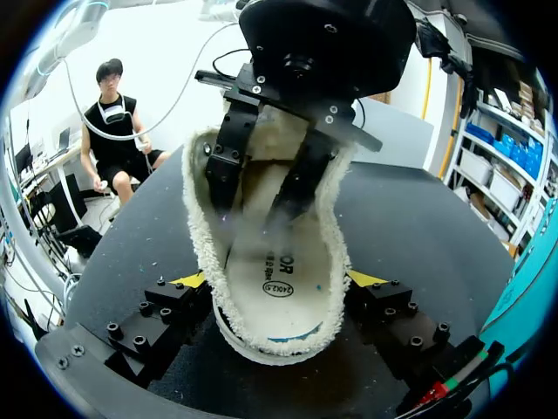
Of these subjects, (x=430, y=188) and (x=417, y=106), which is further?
(x=417, y=106)

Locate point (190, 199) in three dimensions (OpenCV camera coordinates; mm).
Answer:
(-53, -5, 100)

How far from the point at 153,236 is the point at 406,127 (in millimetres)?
513

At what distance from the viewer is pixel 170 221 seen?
172mm

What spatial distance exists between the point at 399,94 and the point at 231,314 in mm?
1912

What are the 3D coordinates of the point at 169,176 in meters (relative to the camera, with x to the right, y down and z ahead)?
(-0.179, -0.049, 0.257)

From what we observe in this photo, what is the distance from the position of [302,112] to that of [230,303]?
110mm

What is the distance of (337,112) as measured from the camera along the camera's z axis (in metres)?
0.098

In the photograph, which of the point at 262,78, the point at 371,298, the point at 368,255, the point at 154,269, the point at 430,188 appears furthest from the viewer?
the point at 430,188

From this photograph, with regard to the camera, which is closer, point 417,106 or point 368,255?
point 368,255

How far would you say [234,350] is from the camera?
8.3cm

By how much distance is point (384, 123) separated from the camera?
32.1 cm

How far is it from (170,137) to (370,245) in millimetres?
1759

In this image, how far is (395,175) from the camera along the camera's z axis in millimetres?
329

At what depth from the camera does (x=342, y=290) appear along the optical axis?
0.270 feet

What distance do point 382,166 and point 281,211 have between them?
0.346m

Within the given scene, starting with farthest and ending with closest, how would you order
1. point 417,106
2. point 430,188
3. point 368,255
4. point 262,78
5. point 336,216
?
point 417,106
point 430,188
point 336,216
point 368,255
point 262,78

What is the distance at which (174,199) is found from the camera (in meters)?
0.206

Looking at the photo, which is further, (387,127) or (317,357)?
(387,127)

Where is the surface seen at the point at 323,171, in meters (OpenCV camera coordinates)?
(0.028, -0.023, 0.116)

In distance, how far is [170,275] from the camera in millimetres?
120

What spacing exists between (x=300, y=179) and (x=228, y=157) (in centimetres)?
4.8

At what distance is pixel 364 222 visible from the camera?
0.195 metres
